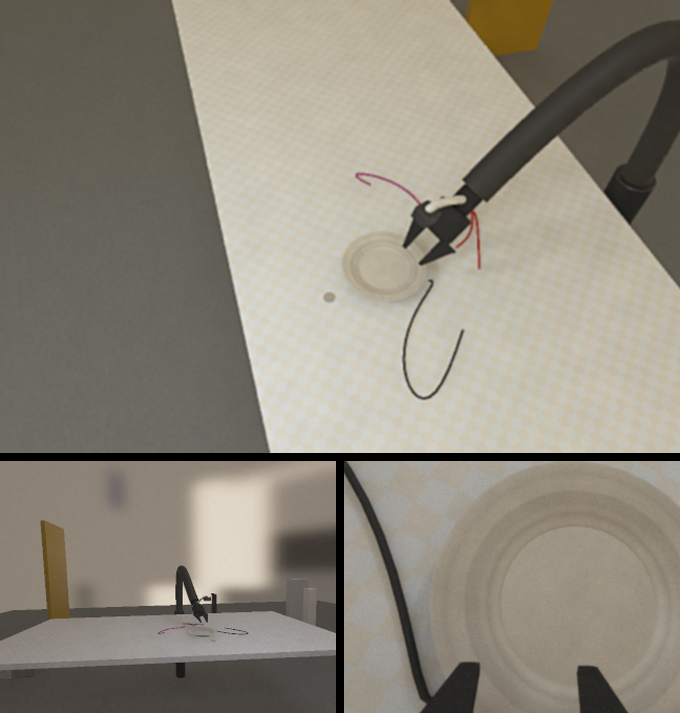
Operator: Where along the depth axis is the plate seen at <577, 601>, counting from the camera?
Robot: 7.4in
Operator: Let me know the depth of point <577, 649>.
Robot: 7.3in
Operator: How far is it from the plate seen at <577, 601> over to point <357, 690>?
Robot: 5.0in
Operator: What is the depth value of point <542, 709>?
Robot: 6.8in
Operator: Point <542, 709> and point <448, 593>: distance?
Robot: 3.1in
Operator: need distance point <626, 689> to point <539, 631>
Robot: 2.3in
